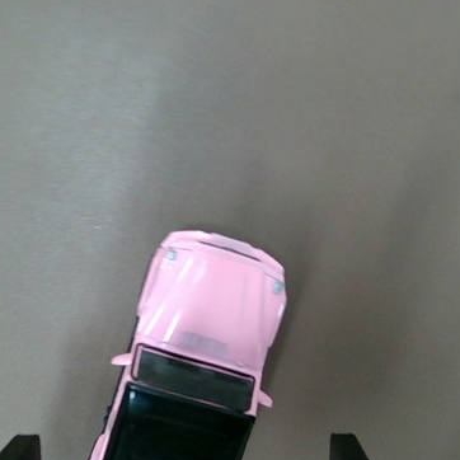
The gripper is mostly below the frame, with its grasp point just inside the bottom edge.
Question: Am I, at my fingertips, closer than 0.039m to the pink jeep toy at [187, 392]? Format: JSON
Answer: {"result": true}

